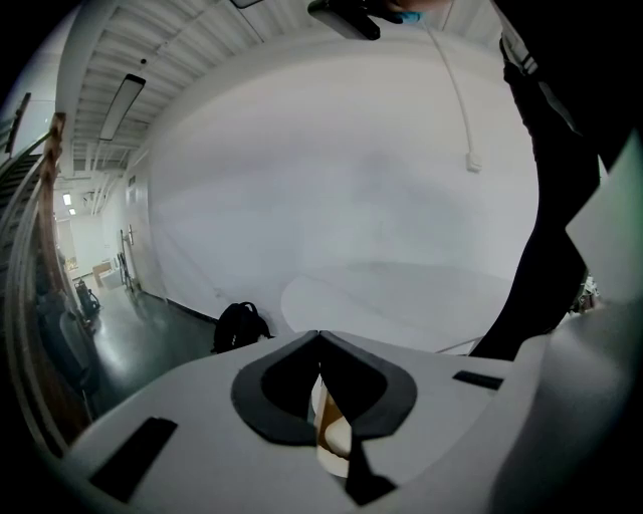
Operator: Looking at this photo, what's the depth of the point at (424, 204) in metres?
Robot: Around 0.612m.
Operator: Which one's further back, the point at (234, 306) or the point at (387, 174)?
Robot: The point at (234, 306).
Operator: Which sits in front relative to the camera, the point at (198, 345) or the point at (247, 223)?
Robot: The point at (247, 223).
Operator: From the camera's viewpoint, is the point at (200, 221) closer in than the point at (429, 162)? (Y/N)
Robot: N.
Operator: How far does the point at (198, 345) sit from the point at (424, 204) in metres?
Robot: Around 1.977m.
